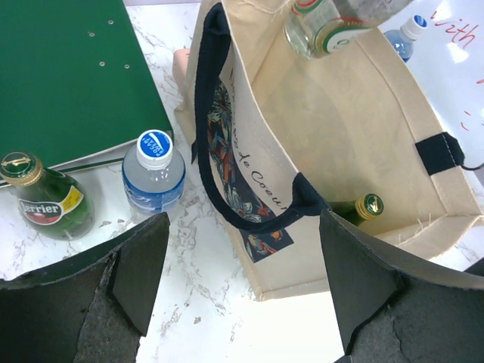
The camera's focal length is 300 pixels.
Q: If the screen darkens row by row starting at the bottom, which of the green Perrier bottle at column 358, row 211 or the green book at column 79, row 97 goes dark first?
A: the green Perrier bottle
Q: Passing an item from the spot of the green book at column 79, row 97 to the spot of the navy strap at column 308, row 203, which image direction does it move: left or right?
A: right
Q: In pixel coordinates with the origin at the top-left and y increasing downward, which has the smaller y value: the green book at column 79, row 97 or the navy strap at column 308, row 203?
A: the green book
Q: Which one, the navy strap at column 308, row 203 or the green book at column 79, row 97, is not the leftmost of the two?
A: the navy strap
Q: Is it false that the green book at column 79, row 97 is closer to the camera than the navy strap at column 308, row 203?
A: yes
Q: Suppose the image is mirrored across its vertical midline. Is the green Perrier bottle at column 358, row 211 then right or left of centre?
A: left
